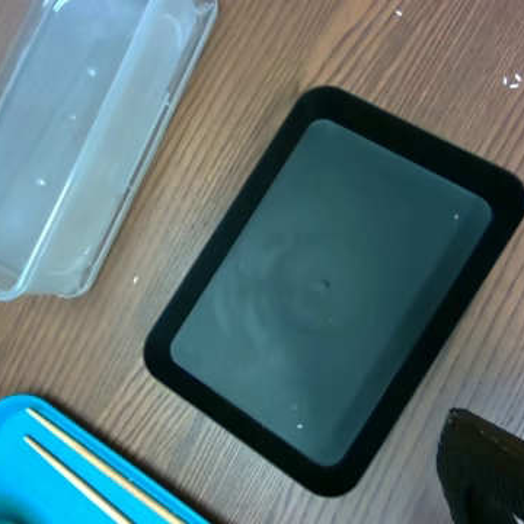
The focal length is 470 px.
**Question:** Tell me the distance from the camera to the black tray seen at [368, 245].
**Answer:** Around 15.1 in.

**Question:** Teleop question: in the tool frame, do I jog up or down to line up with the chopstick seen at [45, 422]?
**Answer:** Go down.

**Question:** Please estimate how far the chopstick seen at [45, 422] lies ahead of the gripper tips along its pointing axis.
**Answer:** The chopstick seen at [45, 422]: 9.7 in.

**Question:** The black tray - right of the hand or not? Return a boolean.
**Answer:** True

